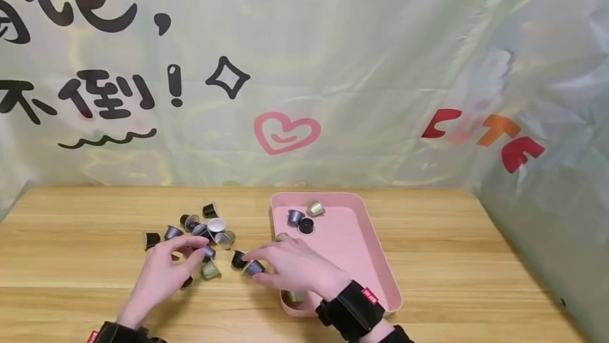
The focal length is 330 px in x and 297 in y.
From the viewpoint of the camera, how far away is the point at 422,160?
2.442 ft

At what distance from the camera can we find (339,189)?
788 millimetres

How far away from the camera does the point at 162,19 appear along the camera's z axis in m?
0.427

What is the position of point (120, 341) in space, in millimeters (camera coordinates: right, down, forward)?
(-210, 217, 348)

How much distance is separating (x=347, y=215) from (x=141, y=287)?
438mm

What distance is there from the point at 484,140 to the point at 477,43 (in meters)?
0.244

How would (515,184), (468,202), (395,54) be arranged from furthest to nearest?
(468,202) > (515,184) > (395,54)

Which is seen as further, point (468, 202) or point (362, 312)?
point (468, 202)

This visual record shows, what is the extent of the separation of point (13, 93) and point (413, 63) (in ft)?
2.175

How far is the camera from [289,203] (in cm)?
71.2

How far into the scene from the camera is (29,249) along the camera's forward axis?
521 mm

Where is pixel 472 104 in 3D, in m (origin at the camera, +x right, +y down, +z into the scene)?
(0.294, -0.133, 0.647)

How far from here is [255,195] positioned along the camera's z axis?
0.729 metres

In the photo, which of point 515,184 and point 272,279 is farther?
point 515,184

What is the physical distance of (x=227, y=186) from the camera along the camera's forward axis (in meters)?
0.728

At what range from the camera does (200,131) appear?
59.4 cm

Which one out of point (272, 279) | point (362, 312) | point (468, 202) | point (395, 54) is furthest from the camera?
point (468, 202)

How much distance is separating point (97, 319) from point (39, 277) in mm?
149

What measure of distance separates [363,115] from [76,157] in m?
0.575

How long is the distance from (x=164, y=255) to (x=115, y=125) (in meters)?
0.298

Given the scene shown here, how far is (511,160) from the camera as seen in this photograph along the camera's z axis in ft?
2.290

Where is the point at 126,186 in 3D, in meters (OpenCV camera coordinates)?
(-0.414, 0.039, 0.713)

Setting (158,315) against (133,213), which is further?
(133,213)
